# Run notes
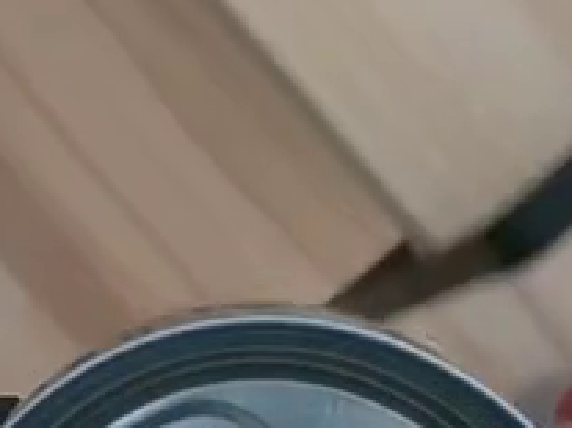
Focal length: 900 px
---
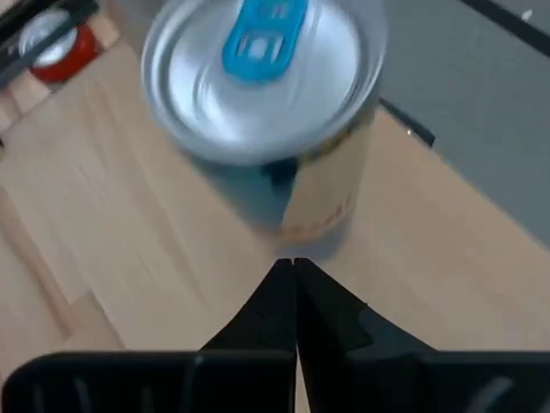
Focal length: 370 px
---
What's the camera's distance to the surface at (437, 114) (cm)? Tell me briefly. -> 131.3 centimeters, roughly.
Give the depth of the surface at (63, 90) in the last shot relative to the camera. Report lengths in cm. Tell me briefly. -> It's about 25.7 centimeters away.
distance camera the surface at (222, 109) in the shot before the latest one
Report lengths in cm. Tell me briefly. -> About 34.8 centimeters from the camera.
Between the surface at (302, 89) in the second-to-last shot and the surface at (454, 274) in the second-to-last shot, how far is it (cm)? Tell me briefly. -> About 5.0 centimeters.
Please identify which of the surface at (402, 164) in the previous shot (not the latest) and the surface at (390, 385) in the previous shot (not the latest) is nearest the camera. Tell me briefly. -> The nearer one is the surface at (390, 385) in the previous shot (not the latest).
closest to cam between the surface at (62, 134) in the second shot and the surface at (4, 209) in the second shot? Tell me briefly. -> It's the surface at (62, 134) in the second shot.
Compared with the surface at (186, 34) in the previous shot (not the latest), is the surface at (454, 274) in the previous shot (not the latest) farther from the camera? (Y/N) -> N
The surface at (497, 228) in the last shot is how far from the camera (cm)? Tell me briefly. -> 18.9 centimeters from the camera.
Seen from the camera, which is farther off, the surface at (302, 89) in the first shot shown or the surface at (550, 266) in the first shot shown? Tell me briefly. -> The surface at (550, 266) in the first shot shown is further away.
